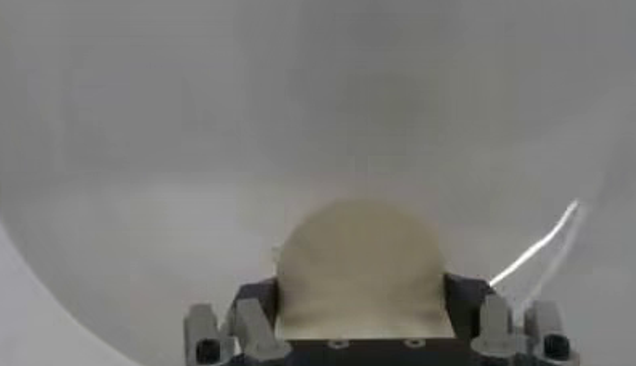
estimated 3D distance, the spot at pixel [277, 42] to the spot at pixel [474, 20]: 10 cm.
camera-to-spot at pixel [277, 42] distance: 26 cm.
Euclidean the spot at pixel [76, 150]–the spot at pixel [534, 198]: 23 cm.
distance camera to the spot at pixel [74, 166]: 26 cm.
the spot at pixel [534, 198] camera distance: 28 cm.
